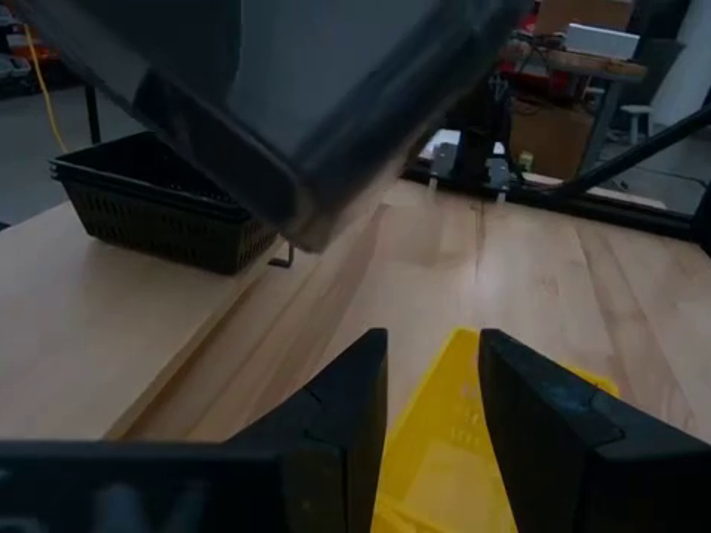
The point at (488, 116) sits 27 inches from the camera.
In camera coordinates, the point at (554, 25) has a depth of 95 inches.
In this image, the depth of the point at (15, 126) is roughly 137 inches.
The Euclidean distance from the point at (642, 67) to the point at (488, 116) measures 72 inches.
